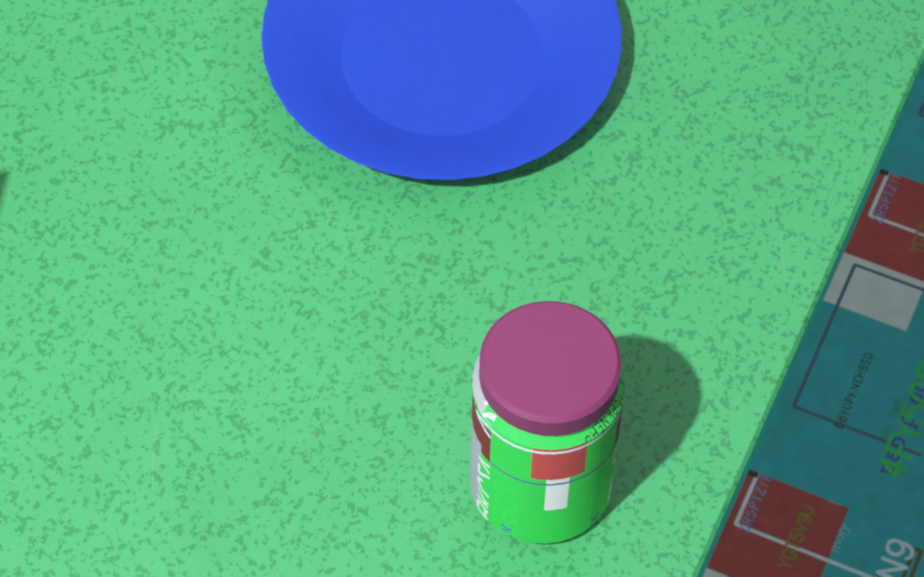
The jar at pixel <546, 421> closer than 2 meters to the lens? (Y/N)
Y

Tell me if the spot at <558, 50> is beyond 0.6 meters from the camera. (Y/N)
Y

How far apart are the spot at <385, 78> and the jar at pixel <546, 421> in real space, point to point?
around 0.29 meters

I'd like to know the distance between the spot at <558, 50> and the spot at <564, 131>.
around 0.06 meters

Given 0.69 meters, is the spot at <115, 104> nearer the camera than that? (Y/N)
N

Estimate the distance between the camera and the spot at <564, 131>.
around 1.19 meters

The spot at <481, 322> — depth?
around 1.16 meters

